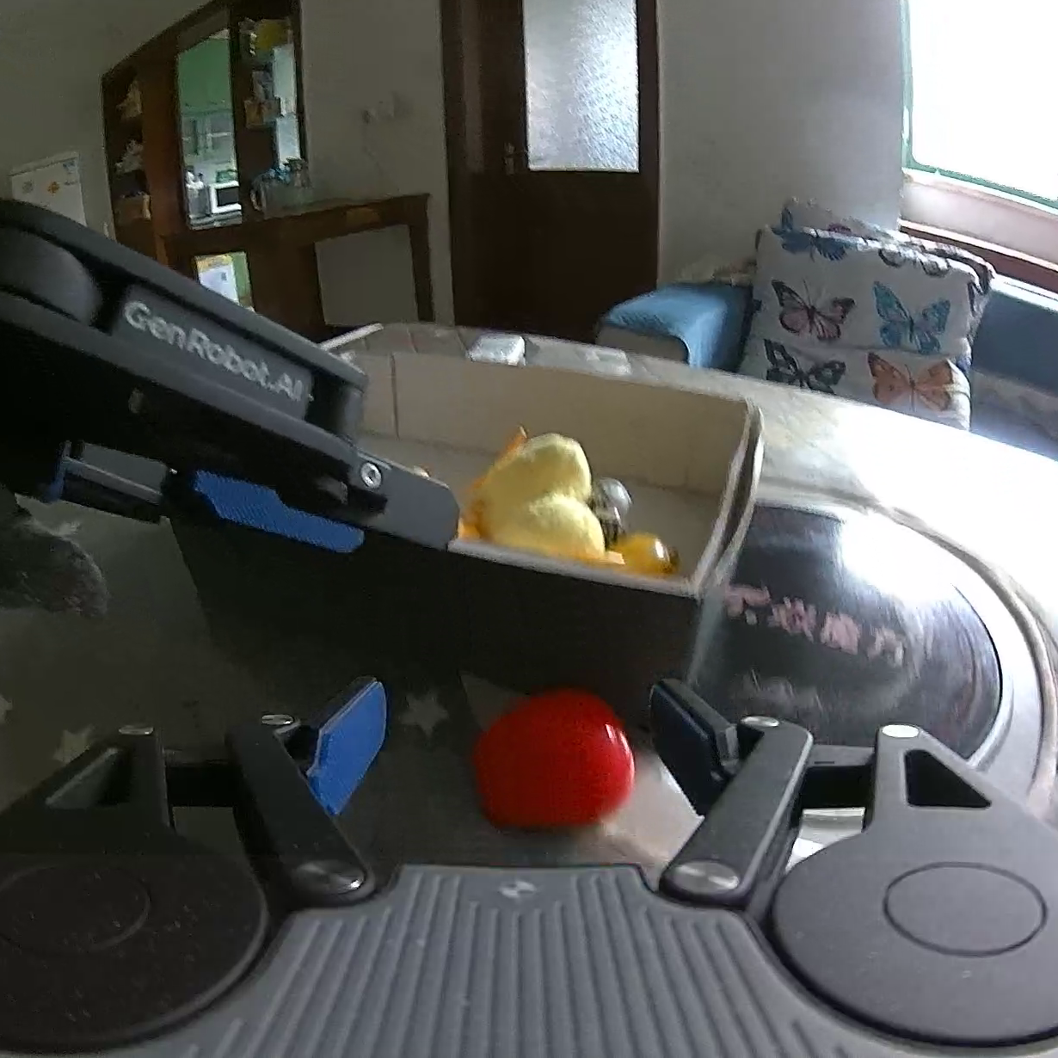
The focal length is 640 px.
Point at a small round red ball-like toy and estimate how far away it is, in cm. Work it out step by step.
Pixel: (554, 758)
Edges: (474, 770), (632, 752)
Span in pixels = √((632 − 474)² + (770 − 752)²) = 159 px
True span ≈ 5.5 cm
Depth = focal length × true span / span in pixels = 640 × 5.5 / 159 = 22.1 cm
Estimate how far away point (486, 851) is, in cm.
20.0
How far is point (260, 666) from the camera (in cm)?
27.7
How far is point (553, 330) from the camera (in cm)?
246.7
